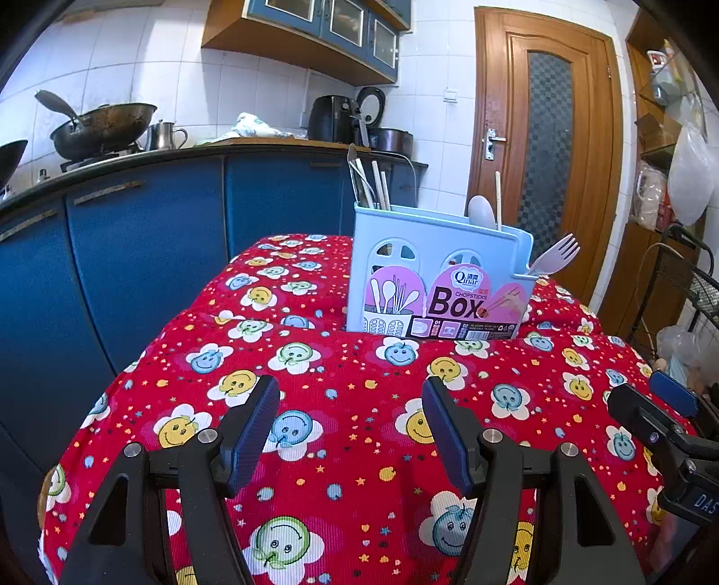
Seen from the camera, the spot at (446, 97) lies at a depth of 117 centimeters.
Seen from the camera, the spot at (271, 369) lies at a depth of 20 centimeters.
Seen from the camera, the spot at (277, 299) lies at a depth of 30 centimeters.
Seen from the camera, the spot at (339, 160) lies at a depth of 86 centimeters.
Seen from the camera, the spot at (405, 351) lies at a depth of 23 centimeters.
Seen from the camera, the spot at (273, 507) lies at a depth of 11 centimeters.
